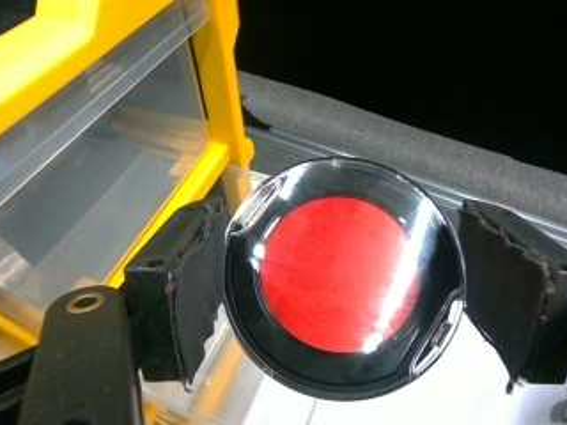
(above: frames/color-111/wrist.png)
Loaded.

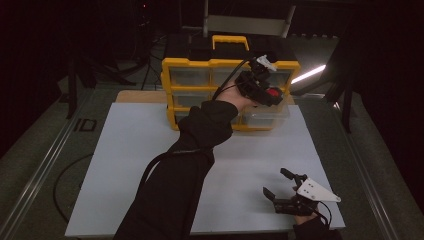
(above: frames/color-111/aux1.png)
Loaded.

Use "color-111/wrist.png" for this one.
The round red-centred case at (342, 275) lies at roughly 8.3 centimeters from the camera.
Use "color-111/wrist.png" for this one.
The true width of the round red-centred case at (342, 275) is 5.1 centimeters.
